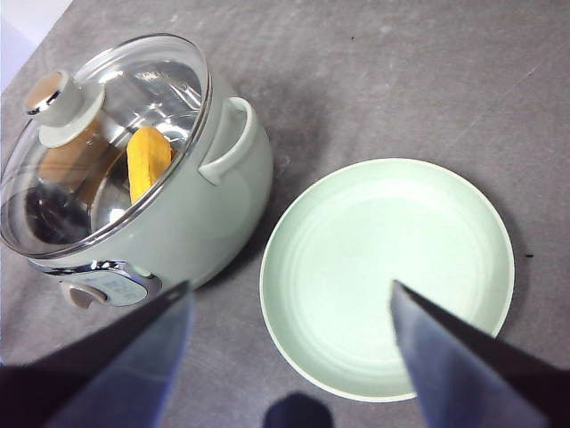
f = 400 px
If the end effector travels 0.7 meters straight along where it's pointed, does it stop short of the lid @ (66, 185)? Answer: Nope.
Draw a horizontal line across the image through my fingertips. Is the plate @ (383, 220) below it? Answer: Nope.
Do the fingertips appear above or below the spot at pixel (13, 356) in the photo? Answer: Above.
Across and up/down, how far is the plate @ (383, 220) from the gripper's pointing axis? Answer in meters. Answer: Right 0.082 meters, down 0.063 meters.
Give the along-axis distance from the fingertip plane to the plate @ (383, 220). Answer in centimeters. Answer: Roughly 21.4 centimeters.
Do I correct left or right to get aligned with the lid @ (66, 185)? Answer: Left.
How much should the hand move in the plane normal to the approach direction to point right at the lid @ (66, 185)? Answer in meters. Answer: Left 0.239 meters, down 0.055 meters.
